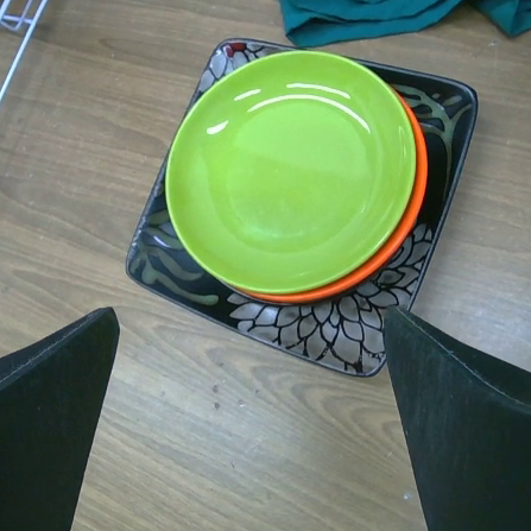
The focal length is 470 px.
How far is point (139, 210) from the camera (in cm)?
36.4
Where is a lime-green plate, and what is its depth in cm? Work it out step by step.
Location: (294, 157)
Endpoints: (199, 263), (382, 80)
Size in the image = sqrt((382 - 199)^2 + (263 - 80)^2) = 259 px
Actual size ≈ 14.9 cm
Distance from the camera = focal length * actual size / size in the image = 470 * 14.9 / 259 = 27.0 cm
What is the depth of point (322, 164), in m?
0.278
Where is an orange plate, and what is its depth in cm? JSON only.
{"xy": [384, 254], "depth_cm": 24.8}
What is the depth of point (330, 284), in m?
0.253
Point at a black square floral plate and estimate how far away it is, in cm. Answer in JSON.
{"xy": [333, 333], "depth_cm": 28.7}
